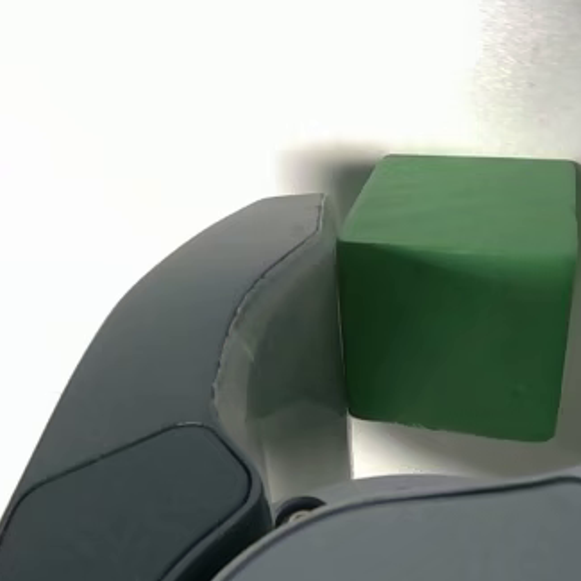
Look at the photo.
Quick check: the green cube wider than 3 inches? Answer: No
Guess the length of the green cube. Answer in inches. Digits only. Answer: 2.1
